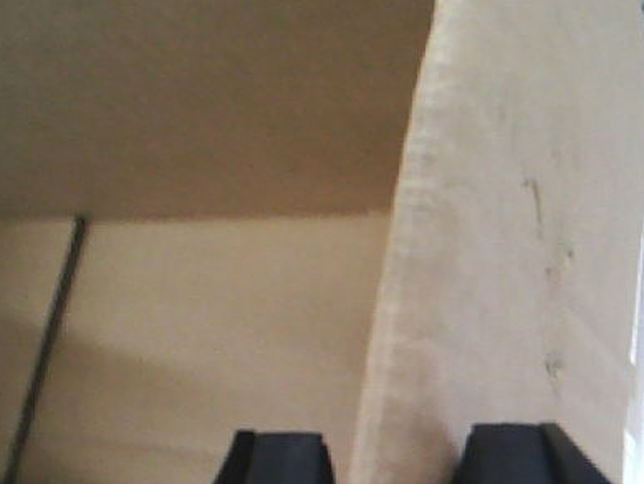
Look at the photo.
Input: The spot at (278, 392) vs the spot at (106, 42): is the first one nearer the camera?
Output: No.
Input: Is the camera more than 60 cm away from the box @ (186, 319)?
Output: No.
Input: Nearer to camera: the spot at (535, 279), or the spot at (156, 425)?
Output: spot at (535, 279)
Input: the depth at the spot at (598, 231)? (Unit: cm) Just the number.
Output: 17.5
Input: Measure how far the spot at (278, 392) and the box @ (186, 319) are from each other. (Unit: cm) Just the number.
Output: 6.4
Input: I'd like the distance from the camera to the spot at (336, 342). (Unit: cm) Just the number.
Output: 34.7
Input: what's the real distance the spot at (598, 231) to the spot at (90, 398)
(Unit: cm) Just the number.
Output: 28.6
